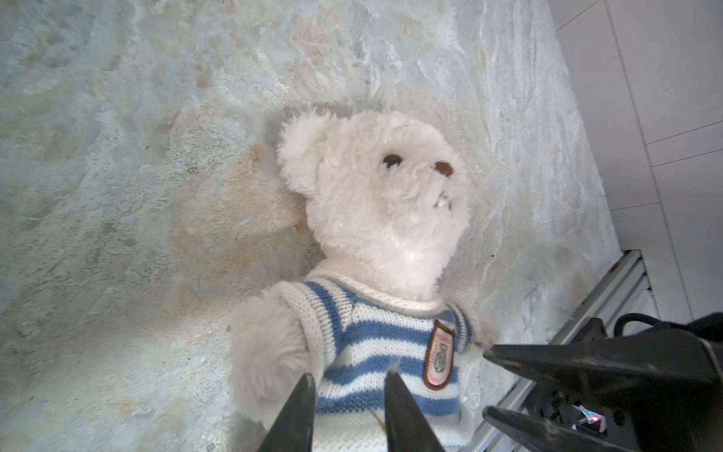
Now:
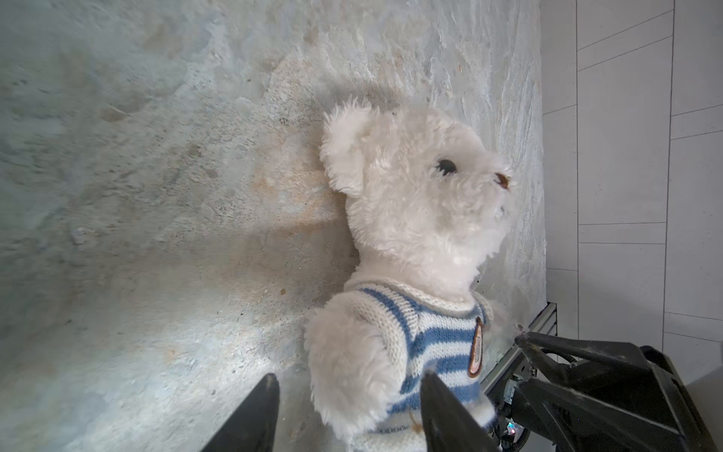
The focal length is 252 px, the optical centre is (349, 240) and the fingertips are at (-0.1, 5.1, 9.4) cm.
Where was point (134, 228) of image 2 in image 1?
[69, 310]
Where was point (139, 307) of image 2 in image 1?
[89, 373]
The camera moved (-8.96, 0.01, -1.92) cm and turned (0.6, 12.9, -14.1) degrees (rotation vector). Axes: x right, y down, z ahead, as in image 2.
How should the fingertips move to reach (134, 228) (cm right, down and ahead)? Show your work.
Same point in image 1: (69, 310)
Lens distortion: small
Corrected for the turn = (69, 310) rotated by (-0.6, -12.9, 14.1) degrees = (-119, 234)
Parallax in x = -119 - 134 = -253 px
Pixels from centre = -119 - 349 = -468 px
Depth = (focal length * move right - pixels from centre * move ahead) / parallax = (252 * (-8.96) - (-468) * (-1.92)) / (-253) = (-2257.92 - 898.56) / (-253) = -3156.48 / (-253) = 12.5 cm
Right of the camera = (x - centre x) * depth / focal length = (134 - 349) * 12.5 / 252 = -10.7 cm
Down from the camera = (y - centre y) * depth / focal length = (228 - 240) * 12.5 / 252 = -0.6 cm
Offset = (right, down, depth) - fingertips = (-10.7, -0.6, 12.5) - (-0.1, 5.1, 9.4) = (-10.6, -5.7, 3.1) cm
Between the fingers? no
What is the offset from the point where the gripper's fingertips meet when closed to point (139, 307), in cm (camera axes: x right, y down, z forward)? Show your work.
Same point in image 1: (89, 373)
Lens distortion: small
Corrected for the turn = (89, 373) rotated by (-0.6, -12.9, 14.1) degrees = (-109, 325)
Parallax in x = -109 - 139 = -248 px
Pixels from centre = -109 - 349 = -458 px
Depth = (focal length * move right - pixels from centre * move ahead) / parallax = (252 * (-8.96) - (-458) * (-1.92)) / (-248) = (-2257.92 - 879.36) / (-248) = -3137.28 / (-248) = 12.7 cm
Right of the camera ≈ -10.5 cm
Down from the camera ≈ 3.1 cm
Offset = (right, down, depth) - fingertips = (-10.5, 3.1, 12.7) - (-0.1, 5.1, 9.4) = (-10.4, -2.0, 3.3) cm
Between the fingers? no
